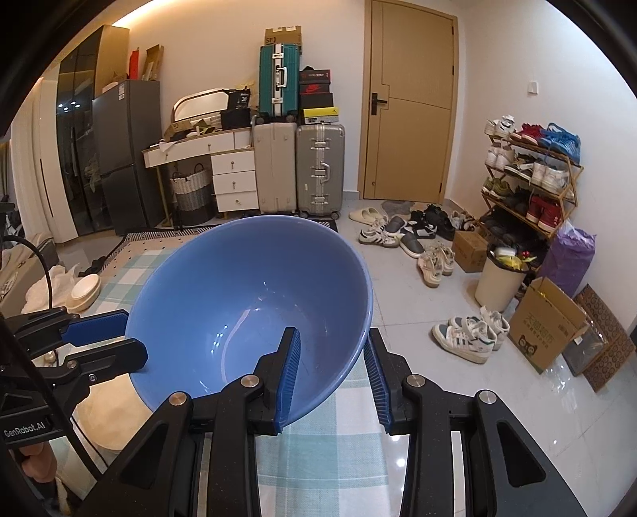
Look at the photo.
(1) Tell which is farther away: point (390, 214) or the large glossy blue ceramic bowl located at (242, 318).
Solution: point (390, 214)
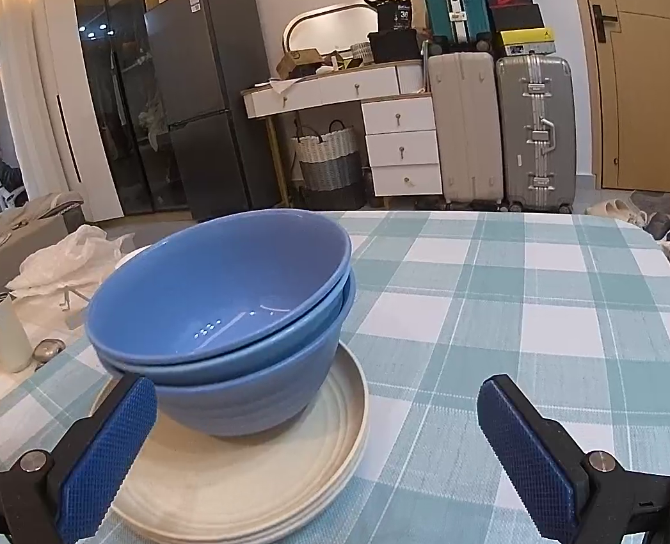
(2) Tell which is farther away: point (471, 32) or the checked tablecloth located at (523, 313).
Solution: point (471, 32)
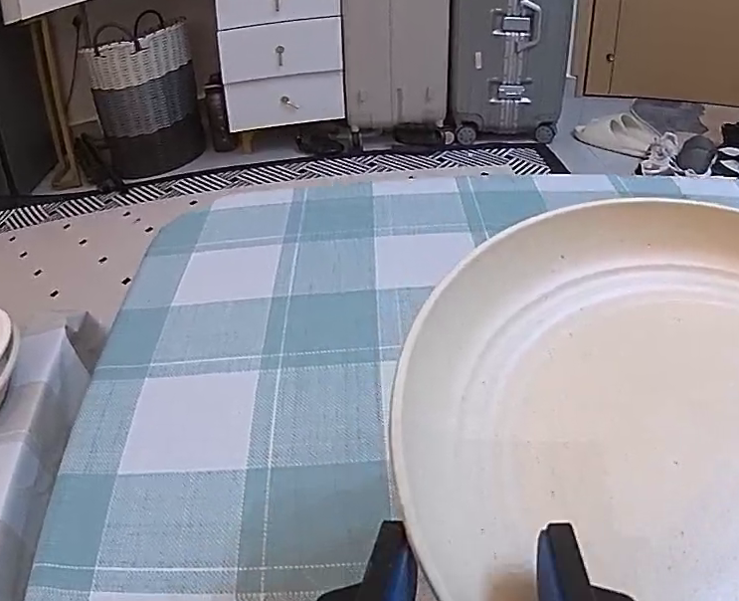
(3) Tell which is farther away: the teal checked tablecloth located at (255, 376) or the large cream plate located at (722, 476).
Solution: the teal checked tablecloth
